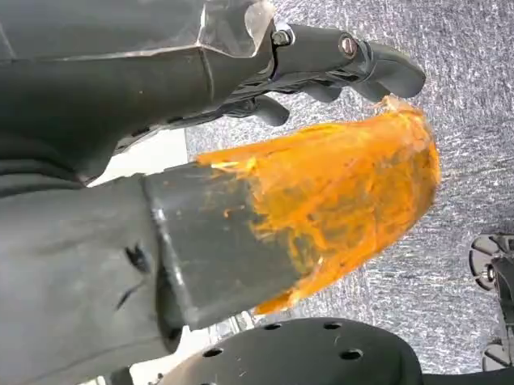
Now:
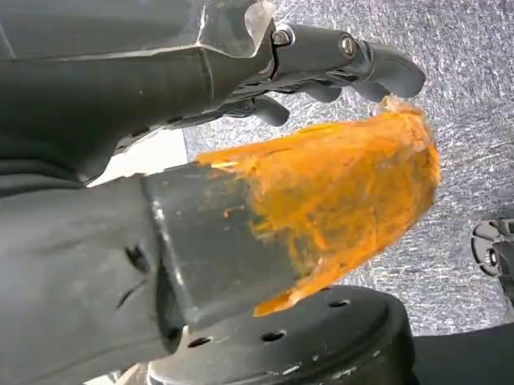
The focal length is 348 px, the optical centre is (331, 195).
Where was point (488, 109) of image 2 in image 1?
[498, 122]
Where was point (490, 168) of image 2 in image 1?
[495, 182]
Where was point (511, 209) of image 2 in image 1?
[512, 224]
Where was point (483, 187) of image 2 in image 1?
[486, 200]
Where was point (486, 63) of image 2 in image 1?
[500, 75]
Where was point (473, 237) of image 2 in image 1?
[472, 250]
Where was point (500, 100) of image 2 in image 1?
[511, 114]
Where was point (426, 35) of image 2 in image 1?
[441, 40]
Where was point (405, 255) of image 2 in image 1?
[400, 261]
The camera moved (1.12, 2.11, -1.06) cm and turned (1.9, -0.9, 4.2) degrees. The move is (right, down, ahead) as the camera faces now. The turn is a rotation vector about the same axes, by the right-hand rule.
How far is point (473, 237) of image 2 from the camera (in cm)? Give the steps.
Same point in image 1: (472, 250)
Lens distortion: small
Corrected for the turn = (472, 250) rotated by (-1.9, 0.9, -4.2) degrees = (483, 251)
Disparity in y = 251 - 237 = 14 px
Pixels from centre = 251 - 195 = 56 px
Depth = (focal length * move down - pixels from centre * move ahead) / disparity = (348 * 2.11 - 56 * (-1.06)) / 14 = (734.28 - (-59.36)) / 14 = 793.64 / 14 = 56.7 cm
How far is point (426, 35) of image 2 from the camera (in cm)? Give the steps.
Same point in image 1: (441, 40)
Lens distortion: small
Corrected for the turn = (441, 40) rotated by (-1.9, 0.9, -4.2) degrees = (434, 45)
Disparity in y = 45 - 35 = 10 px
Pixels from centre = 45 - 195 = -150 px
Depth = (focal length * move down - pixels from centre * move ahead) / disparity = (348 * 2.11 - (-150) * (-1.06)) / 10 = (734.28 - 159) / 10 = 575.28 / 10 = 57.5 cm
